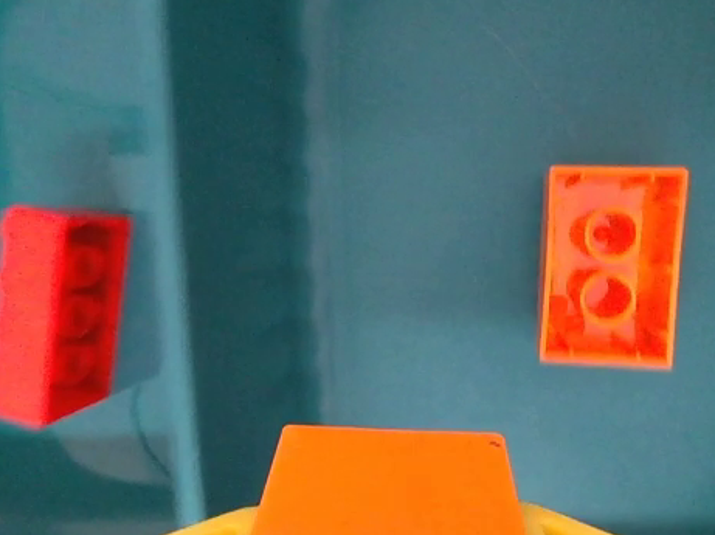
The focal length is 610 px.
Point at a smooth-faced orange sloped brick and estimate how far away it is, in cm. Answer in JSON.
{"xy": [390, 507], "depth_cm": 7.0}
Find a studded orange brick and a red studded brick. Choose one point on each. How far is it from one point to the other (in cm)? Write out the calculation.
Studded orange brick: at (611, 267), depth ≈ 15.0 cm
Red studded brick: at (56, 314), depth ≈ 17.8 cm
Offset in the image plane ≈ 15.4 cm
Depth offset = 17.8 − 15.0 = 2.8 cm
Distance = √(offset in the image plane² + depth offset²) = √(15.4² + 2.8²) = 15.7 cm
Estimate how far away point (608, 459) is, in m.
0.18
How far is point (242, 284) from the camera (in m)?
0.15
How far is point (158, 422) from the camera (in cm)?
20.7
